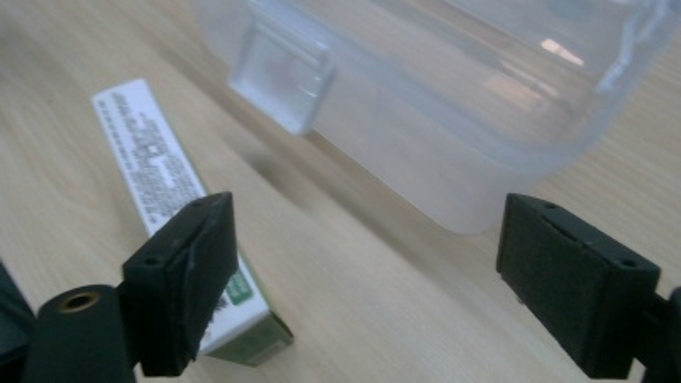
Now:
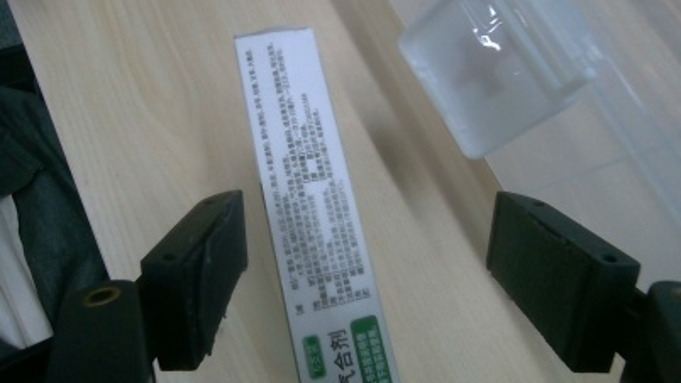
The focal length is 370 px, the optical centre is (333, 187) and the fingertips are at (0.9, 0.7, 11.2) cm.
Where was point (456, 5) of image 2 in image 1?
[254, 43]
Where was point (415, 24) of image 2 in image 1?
[236, 65]
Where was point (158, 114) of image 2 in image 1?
[73, 198]
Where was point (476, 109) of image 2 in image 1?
[290, 101]
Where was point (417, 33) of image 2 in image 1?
[241, 69]
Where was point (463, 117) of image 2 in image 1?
[286, 112]
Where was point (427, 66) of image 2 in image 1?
[251, 88]
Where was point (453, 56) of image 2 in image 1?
[265, 76]
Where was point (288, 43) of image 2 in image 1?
[126, 88]
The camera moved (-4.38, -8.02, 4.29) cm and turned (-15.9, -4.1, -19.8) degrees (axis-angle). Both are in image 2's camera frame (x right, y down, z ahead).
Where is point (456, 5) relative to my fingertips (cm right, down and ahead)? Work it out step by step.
Match in image 1: (254, 43)
Lens distortion: small
Without the rotation = (254, 43) rotated by (15.9, 4.1, 19.8) degrees = (351, -108)
Shift in y = -108 − 5 = -113 px
Pixels from centre = -108 − 187 = -295 px
Depth = (focal length × move down − pixels from centre × move ahead) ÷ shift = (370 × (-8.02) − (-295) × 4.29) ÷ (-113) = (-2967.4 − (-1265.55)) ÷ (-113) = -1701.85 ÷ (-113) = 15.1 cm
Right of the camera = (x − centre x) × depth ÷ focal length = (456 − 333) × 15.1 ÷ 370 = 5.0 cm
Down from the camera = (y − centre y) × depth ÷ focal length = (5 − 187) × 15.1 ÷ 370 = -7.4 cm
From the fingertips = (right, down, depth) − fingertips = (5.0, -7.4, 15.1) − (0.9, 0.7, 11.2) = (4.1, -8.1, 3.9) cm
Would the fingertips close on that exact spot? no
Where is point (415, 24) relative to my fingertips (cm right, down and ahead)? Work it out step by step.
Match in image 1: (236, 65)
Lens distortion: small
Without the rotation = (236, 65) rotated by (15.9, 4.1, 19.8) degrees = (323, -86)
Shift in y = -86 − 24 = -110 px
Pixels from centre = -86 − 187 = -273 px
Depth = (focal length × move down − pixels from centre × move ahead) ÷ shift = (370 × (-8.02) − (-273) × 4.29) ÷ (-110) = (-2967.4 − (-1171.17)) ÷ (-110) = -1796.23 ÷ (-110) = 16.3 cm
Right of the camera = (x − centre x) × depth ÷ focal length = (415 − 333) × 16.3 ÷ 370 = 3.6 cm
Down from the camera = (y − centre y) × depth ÷ focal length = (24 − 187) × 16.3 ÷ 370 = -7.2 cm
From the fingertips = (right, down, depth) − fingertips = (3.6, -7.2, 16.3) − (0.9, 0.7, 11.2) = (2.7, -7.9, 5.1) cm
Would the fingertips close on that exact spot? no
